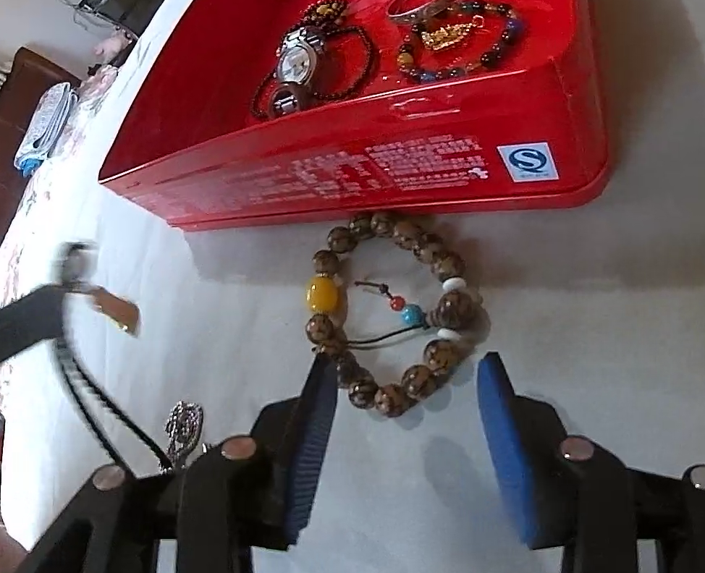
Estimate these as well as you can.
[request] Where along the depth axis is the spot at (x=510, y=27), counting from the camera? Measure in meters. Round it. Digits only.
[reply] 0.17
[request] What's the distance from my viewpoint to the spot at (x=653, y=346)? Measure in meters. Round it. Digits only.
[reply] 0.11
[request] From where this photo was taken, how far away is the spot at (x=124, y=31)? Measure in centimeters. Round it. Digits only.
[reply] 197
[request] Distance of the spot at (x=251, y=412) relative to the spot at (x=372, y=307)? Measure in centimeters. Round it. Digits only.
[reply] 7
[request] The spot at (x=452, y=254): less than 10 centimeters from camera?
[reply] no
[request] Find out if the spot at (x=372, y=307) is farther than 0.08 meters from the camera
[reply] yes
